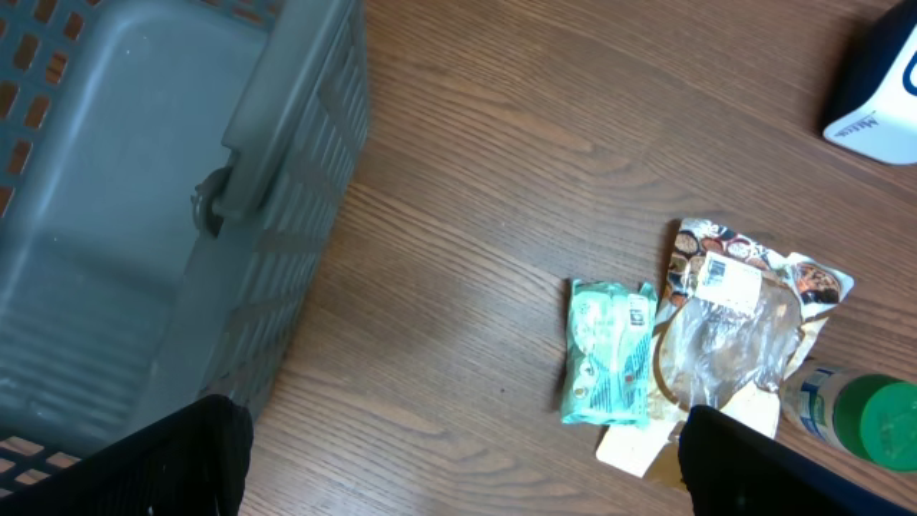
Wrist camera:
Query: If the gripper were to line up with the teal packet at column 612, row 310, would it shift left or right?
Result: right
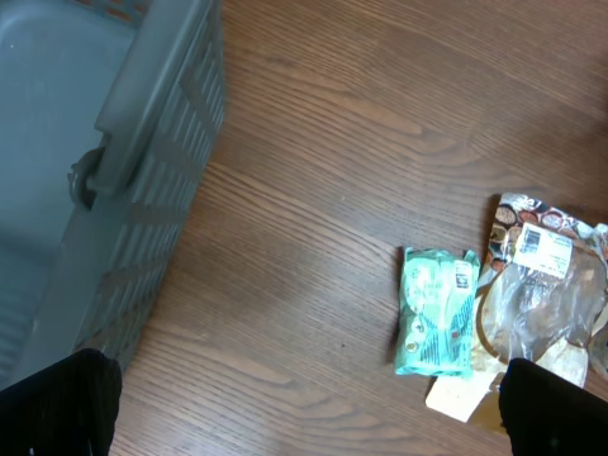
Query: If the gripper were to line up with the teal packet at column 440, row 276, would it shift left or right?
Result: right
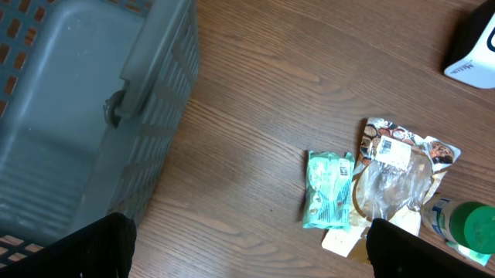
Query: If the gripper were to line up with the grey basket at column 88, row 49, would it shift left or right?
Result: left
